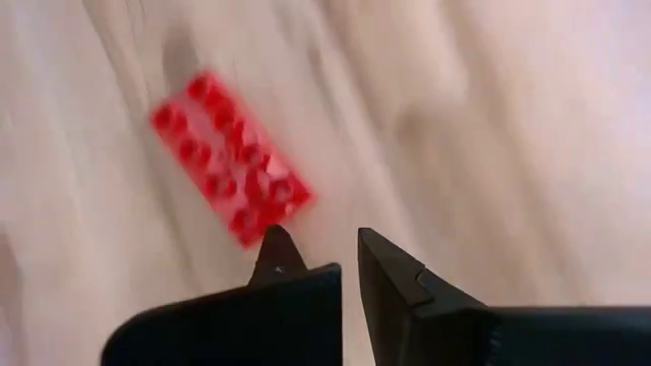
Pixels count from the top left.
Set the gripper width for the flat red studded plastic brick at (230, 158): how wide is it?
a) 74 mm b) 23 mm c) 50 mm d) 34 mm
d
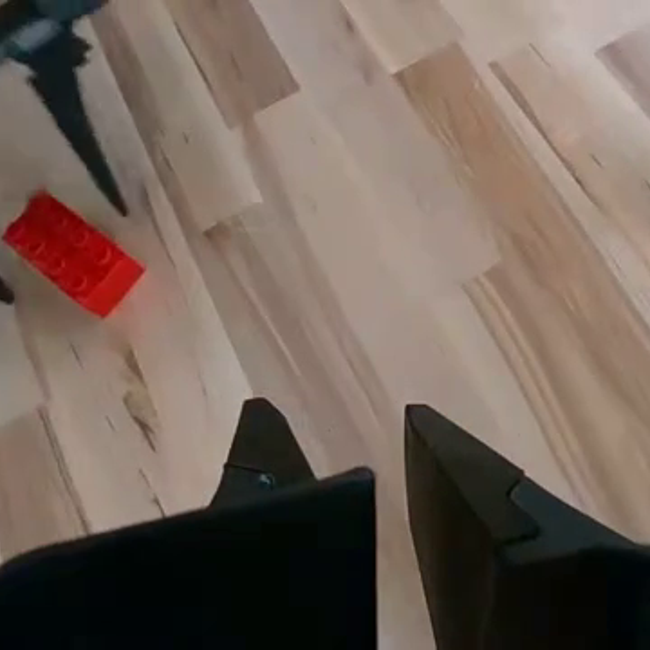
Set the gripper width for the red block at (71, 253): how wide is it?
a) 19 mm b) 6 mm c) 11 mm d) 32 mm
d
